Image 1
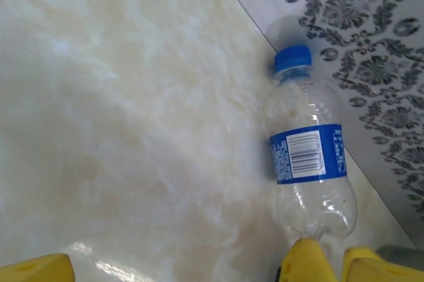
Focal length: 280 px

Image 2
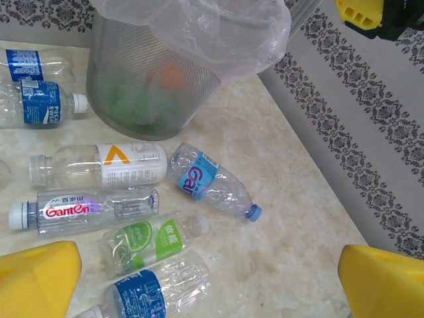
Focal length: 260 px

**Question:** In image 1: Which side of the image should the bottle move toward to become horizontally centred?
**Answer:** left

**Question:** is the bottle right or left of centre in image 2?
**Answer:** left

